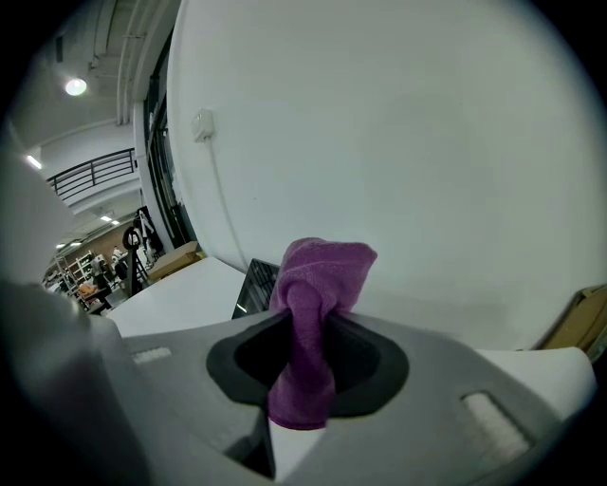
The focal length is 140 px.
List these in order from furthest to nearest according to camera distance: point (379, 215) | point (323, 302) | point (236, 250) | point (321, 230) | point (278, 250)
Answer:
point (236, 250) > point (278, 250) > point (321, 230) > point (379, 215) > point (323, 302)

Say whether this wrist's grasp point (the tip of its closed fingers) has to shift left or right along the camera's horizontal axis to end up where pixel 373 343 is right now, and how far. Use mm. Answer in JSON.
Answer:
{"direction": "right", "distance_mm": 40}

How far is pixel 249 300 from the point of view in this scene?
0.200 m

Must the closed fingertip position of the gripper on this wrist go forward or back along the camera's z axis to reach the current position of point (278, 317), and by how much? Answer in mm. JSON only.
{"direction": "back", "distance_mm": 20}

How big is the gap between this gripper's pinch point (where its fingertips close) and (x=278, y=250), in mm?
276

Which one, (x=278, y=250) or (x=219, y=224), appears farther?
(x=219, y=224)

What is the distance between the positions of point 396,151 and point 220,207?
0.516 meters

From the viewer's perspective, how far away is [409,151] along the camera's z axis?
154 mm

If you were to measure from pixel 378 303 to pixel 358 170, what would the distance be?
257 mm

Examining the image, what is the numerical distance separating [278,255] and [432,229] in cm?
33.9

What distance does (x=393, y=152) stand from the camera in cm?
16.6

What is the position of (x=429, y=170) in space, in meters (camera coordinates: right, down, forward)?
(0.171, -0.098, 0.149)

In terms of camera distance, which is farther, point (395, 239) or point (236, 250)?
point (236, 250)

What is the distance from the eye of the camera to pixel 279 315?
0.089 meters

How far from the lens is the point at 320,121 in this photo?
19.6 cm

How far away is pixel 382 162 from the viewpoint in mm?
179

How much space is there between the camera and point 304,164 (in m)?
0.244

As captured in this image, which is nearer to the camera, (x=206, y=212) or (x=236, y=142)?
(x=236, y=142)

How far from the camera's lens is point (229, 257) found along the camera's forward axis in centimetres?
55.3

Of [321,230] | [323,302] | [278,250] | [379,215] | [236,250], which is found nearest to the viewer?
[323,302]

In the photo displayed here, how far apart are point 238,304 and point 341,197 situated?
0.248 metres

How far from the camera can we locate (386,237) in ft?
0.718

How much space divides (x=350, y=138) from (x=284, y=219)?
0.211 m

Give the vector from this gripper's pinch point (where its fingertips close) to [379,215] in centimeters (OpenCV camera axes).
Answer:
(12.6, -9.3, 10.6)

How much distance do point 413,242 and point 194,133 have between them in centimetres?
67.5

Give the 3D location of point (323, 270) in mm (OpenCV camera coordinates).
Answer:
(13, 20, 99)

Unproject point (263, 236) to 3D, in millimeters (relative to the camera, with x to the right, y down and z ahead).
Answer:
(-117, -12, 388)
